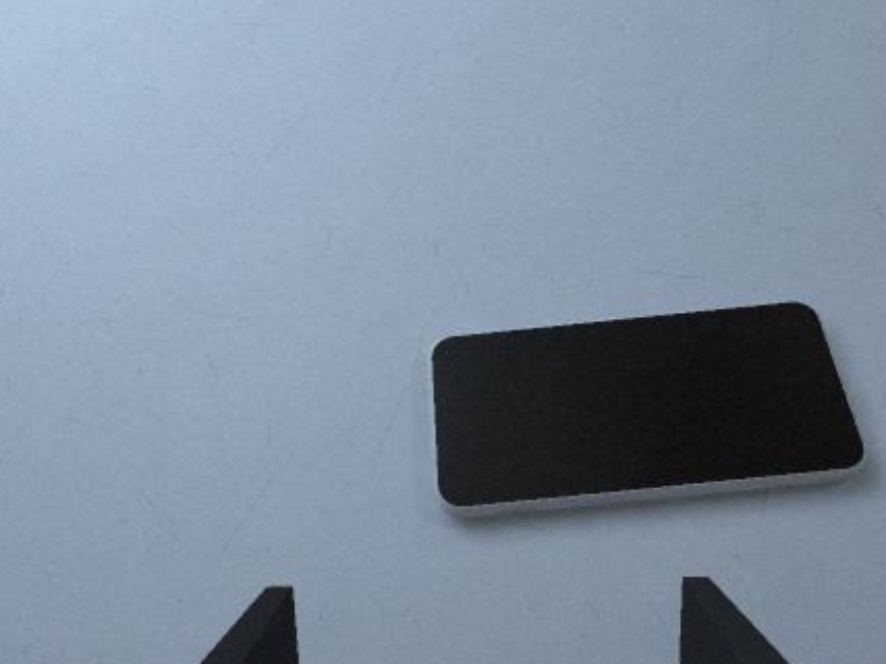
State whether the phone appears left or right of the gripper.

Right

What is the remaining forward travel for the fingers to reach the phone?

11.1 centimeters

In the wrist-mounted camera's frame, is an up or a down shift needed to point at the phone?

Up

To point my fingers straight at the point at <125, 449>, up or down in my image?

Up

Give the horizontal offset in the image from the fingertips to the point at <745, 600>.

8.7 centimeters right

